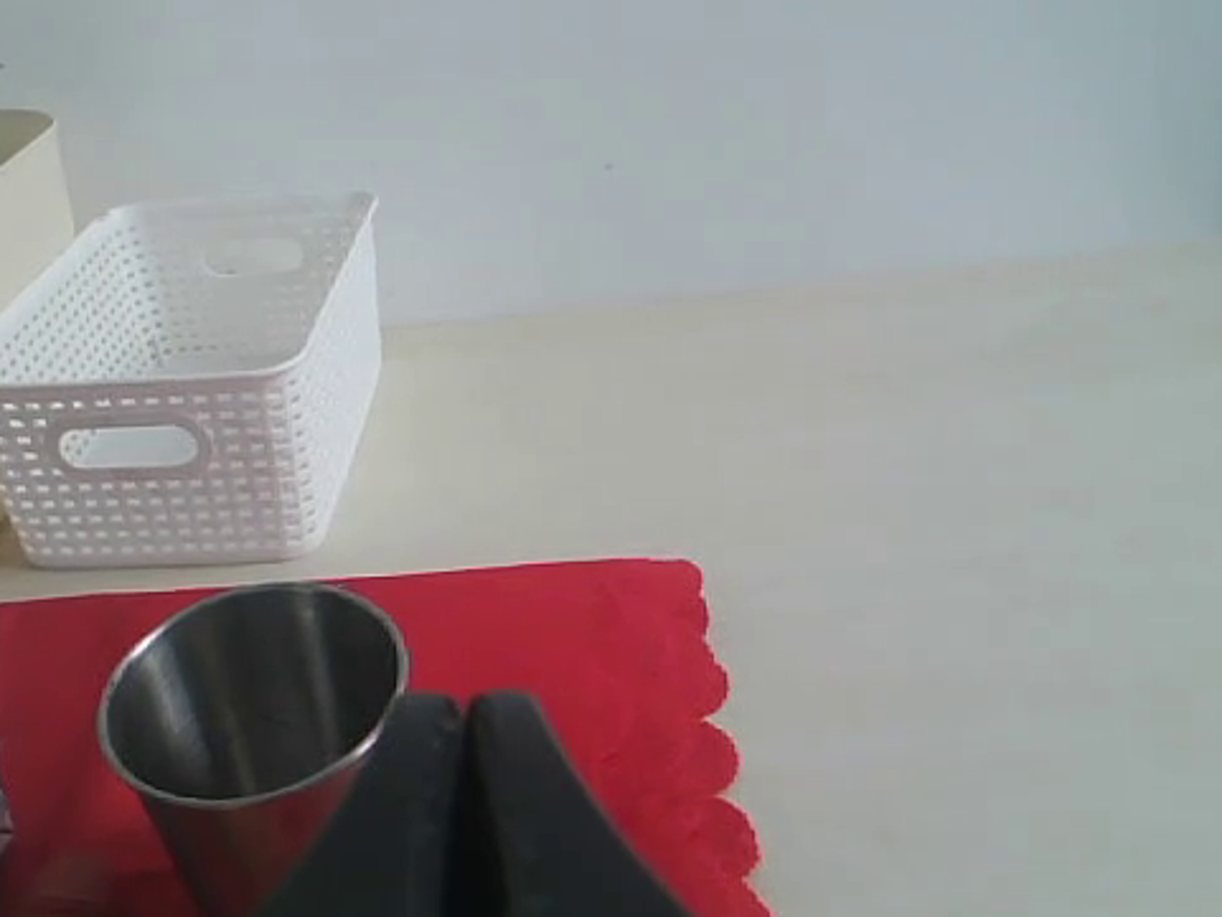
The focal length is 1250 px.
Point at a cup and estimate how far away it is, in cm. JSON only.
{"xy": [255, 727], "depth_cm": 36.0}
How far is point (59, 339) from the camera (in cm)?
57.1
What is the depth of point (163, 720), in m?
0.34
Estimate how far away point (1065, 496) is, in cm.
49.7
